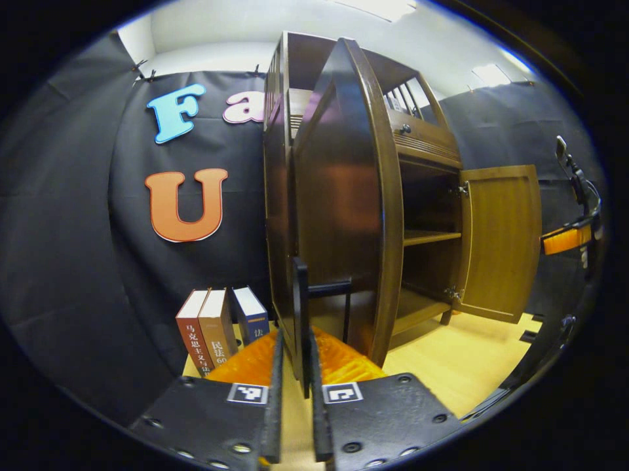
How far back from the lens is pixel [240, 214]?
76.4 cm.
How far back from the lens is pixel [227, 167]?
73.3 cm.
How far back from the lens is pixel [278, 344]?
10.8 cm.
